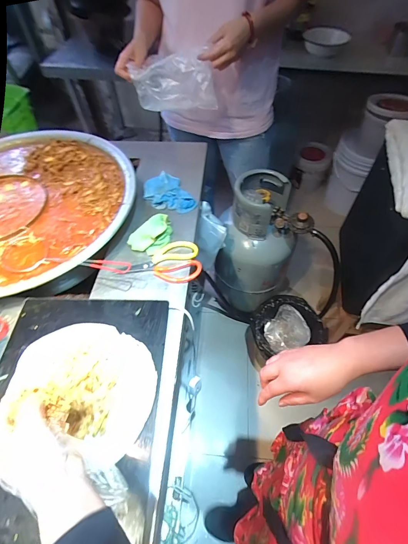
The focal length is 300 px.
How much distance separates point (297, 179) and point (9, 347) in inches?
71.29

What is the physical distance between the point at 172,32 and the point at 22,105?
1676mm

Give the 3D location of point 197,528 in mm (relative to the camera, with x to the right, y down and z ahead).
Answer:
(-21, 847, 1000)

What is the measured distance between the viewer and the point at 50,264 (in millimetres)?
643

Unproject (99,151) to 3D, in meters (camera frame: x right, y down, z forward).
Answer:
(-0.300, -0.347, 0.876)

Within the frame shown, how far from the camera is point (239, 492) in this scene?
1.069 m

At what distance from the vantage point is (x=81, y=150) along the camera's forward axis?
0.868 metres

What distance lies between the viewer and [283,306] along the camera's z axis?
1.195 meters

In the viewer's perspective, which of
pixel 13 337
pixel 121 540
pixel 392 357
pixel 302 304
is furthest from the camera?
pixel 302 304

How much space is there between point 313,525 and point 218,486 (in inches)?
35.52

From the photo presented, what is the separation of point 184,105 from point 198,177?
294 millimetres

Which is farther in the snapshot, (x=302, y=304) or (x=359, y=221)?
(x=302, y=304)

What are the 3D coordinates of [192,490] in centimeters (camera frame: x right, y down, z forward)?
(-4.0, 76.8, 106.5)

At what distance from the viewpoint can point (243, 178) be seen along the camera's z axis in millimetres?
1073

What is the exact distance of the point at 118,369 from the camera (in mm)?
519

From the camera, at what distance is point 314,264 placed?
5.303 ft

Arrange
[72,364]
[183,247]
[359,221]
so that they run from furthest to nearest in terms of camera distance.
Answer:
1. [359,221]
2. [183,247]
3. [72,364]

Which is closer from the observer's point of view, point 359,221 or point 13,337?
point 13,337

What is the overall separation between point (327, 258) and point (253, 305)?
54.6 centimetres

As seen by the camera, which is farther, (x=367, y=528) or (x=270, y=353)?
(x=270, y=353)

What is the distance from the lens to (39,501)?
28.6 centimetres

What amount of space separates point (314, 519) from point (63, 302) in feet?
1.758

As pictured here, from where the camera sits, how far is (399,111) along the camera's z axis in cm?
149.9
